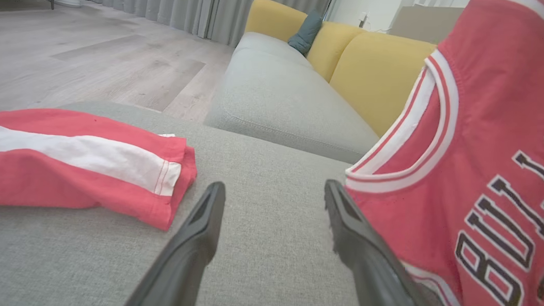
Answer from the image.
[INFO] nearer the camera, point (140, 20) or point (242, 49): point (242, 49)
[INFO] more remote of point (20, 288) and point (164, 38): point (164, 38)
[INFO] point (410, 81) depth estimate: 0.9 m
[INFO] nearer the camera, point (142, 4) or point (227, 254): point (227, 254)
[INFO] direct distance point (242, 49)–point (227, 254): 1.5 m
